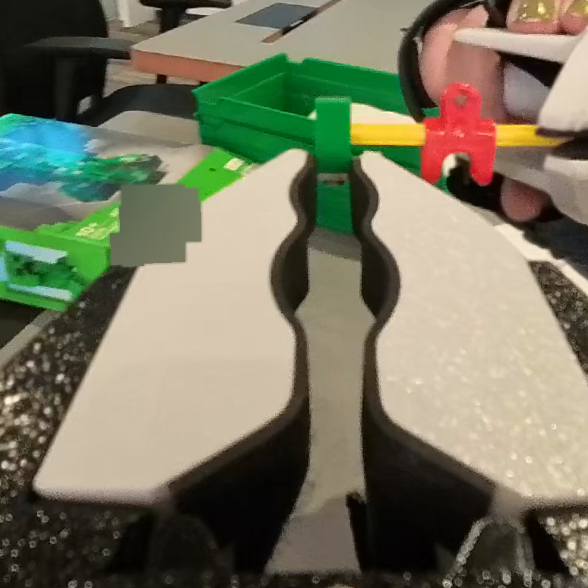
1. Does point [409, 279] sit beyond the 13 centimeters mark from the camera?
no
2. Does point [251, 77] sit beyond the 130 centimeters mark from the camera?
no
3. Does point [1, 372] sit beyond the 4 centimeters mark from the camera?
yes
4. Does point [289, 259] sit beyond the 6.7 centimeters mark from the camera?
yes
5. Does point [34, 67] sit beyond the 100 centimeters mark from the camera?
yes
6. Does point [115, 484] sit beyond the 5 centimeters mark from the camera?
yes
